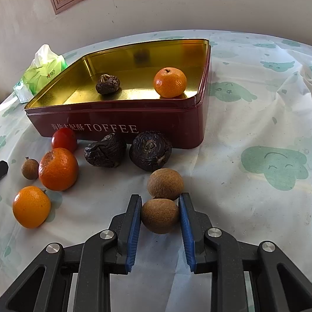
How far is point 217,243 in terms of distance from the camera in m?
0.07

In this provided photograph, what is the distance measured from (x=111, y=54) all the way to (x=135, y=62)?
0.164 ft

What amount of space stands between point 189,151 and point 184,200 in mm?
57

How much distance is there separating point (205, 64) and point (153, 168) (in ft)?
0.38

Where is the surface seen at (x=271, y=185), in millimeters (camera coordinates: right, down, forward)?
(90, 23, 119)

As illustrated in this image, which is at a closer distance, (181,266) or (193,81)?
(181,266)

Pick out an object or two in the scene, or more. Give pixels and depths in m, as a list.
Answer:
- tomato (64, 139): 0.173 m
- red TOFFEE tin (131, 127): 0.158 m
- wrinkled dark fruit (108, 83): 0.241 m
- cloth (293, 136): 0.140 m
- tangerine (170, 82): 0.194 m
- small brown fruit (29, 168): 0.164 m

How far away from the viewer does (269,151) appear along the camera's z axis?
0.450ft

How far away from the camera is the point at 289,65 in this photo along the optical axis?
219 millimetres

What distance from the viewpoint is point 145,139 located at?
144 millimetres

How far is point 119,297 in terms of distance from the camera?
9.0 centimetres

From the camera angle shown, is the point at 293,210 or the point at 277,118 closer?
the point at 293,210

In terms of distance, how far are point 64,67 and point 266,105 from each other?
456 mm

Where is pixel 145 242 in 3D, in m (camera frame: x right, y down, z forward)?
(-0.007, 0.059, 0.113)

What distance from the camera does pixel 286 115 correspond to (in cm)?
15.7

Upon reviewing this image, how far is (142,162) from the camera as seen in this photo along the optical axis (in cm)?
14.2

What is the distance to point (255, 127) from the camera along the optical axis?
15.5 centimetres

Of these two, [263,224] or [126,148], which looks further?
[126,148]
